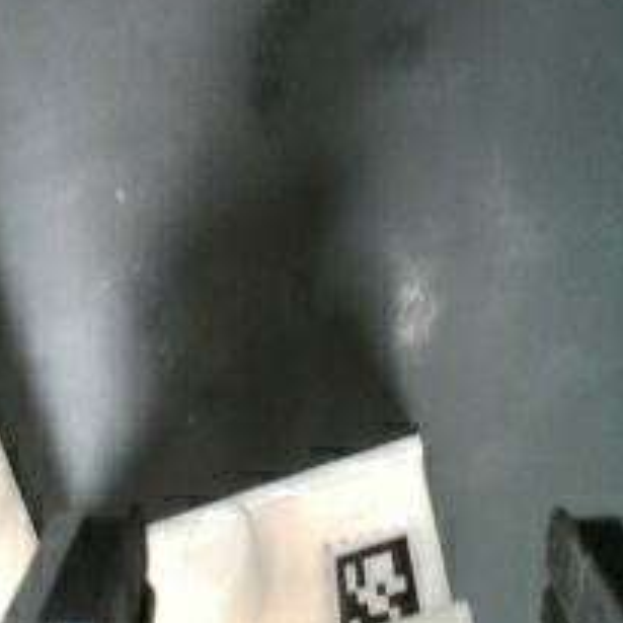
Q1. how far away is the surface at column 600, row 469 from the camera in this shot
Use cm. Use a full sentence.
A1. The surface at column 600, row 469 appears at a camera distance of 15.7 cm.

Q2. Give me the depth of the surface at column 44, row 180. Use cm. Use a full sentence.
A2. The surface at column 44, row 180 sits 11.9 cm from the camera.

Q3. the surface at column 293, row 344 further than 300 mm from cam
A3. Nope

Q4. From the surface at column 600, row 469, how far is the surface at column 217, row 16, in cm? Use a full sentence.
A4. As the crow flies, the surface at column 600, row 469 to the surface at column 217, row 16 is 14.2 cm.

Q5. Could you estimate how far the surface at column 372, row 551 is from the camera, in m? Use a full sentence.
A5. From the viewpoint of this photo, the surface at column 372, row 551 is 0.129 m away.

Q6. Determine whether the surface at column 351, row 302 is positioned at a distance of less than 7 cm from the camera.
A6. Nope

